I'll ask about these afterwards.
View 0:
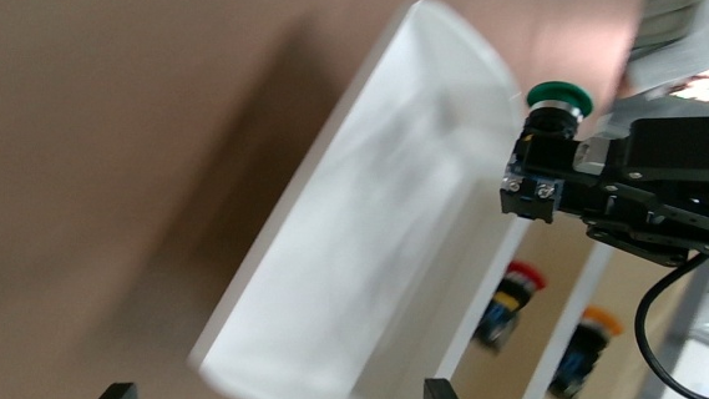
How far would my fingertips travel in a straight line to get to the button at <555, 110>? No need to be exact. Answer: roughly 286 mm
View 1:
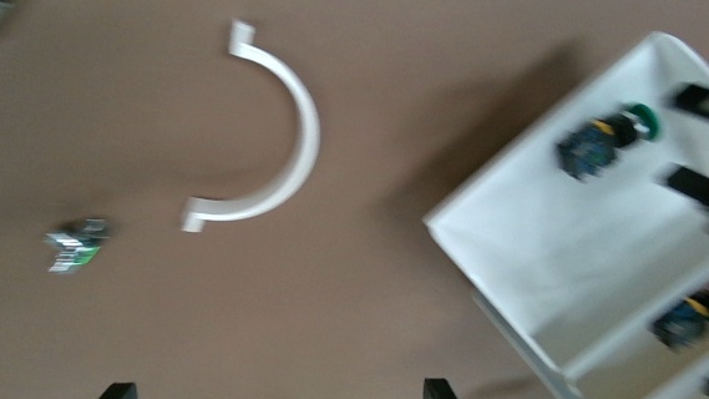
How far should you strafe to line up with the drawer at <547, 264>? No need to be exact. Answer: right 259 mm
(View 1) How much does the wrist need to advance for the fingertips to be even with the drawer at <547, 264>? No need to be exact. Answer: roughly 348 mm
